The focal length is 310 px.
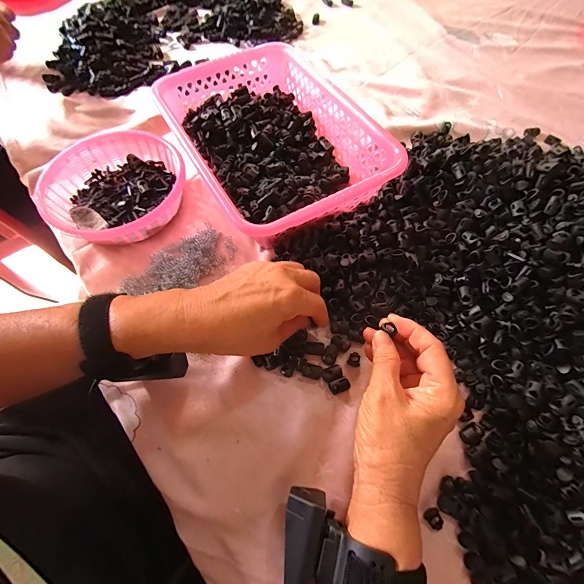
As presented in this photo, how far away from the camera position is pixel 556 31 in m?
0.600

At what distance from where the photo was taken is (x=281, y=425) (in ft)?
0.960

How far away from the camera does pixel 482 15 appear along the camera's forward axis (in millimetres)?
629

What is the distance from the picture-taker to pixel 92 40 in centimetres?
53.4

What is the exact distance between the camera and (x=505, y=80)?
1.725 feet

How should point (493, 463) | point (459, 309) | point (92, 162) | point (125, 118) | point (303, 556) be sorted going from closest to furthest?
1. point (303, 556)
2. point (493, 463)
3. point (459, 309)
4. point (92, 162)
5. point (125, 118)

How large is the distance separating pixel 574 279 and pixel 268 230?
0.288 m

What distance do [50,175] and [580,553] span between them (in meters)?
0.637

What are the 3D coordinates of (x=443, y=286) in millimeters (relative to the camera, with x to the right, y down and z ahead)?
(164, -6, 333)

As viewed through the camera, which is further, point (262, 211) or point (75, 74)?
point (75, 74)

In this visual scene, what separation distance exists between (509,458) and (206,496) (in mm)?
264

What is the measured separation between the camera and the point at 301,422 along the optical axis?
291 mm

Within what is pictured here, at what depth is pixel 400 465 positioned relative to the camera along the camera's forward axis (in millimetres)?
207

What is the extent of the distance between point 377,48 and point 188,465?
0.726 metres

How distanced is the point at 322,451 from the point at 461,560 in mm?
134

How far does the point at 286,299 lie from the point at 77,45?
25.09 inches

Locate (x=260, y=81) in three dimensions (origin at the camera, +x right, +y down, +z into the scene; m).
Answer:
(-0.049, -0.328, 0.478)

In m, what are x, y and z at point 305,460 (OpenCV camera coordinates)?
(0.012, 0.151, 0.276)

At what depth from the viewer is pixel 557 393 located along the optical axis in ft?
0.871

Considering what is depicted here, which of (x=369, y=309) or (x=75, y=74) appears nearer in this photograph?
(x=369, y=309)

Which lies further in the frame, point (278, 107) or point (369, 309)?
point (278, 107)

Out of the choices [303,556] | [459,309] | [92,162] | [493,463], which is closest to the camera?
[303,556]

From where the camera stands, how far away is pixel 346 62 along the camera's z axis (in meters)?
0.560
